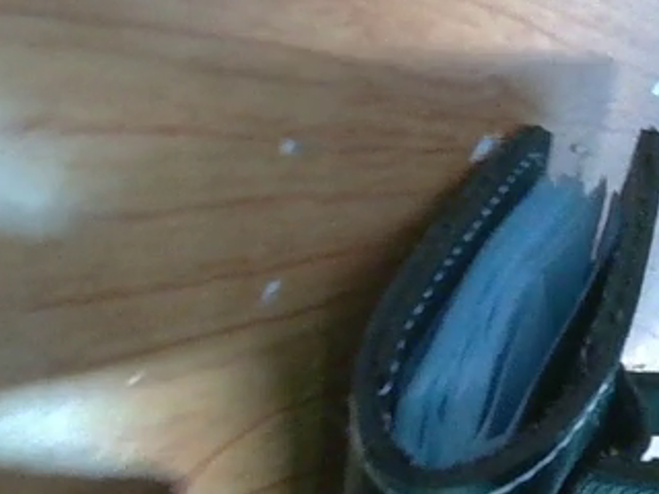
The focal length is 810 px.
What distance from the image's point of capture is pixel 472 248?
0.103 meters

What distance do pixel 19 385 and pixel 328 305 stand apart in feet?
0.130

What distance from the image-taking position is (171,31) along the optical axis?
0.065 m

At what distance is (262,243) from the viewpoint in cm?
8.4

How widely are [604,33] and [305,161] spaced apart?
6.2 centimetres

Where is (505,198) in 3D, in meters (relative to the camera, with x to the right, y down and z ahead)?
(0.024, -0.006, 0.107)

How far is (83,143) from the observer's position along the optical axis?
0.064 m

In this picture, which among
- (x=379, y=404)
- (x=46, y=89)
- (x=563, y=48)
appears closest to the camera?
(x=46, y=89)

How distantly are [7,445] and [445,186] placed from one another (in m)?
0.061

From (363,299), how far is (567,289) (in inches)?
1.12

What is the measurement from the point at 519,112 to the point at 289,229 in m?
0.043

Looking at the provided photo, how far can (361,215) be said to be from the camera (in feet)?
0.312

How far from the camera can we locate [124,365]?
0.255 feet

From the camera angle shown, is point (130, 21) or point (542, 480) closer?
point (130, 21)

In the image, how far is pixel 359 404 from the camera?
87mm

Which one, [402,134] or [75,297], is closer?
[75,297]

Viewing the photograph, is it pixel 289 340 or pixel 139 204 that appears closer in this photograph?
pixel 139 204

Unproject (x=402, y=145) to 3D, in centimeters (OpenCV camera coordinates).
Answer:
(0.9, -1.2, 9.5)

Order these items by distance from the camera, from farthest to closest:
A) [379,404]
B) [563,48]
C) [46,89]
1. [563,48]
2. [379,404]
3. [46,89]

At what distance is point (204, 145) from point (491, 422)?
50mm

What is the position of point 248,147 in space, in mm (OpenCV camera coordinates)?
(-8, -9, 77)

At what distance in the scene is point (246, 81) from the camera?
0.239ft

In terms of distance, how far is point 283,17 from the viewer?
0.239ft
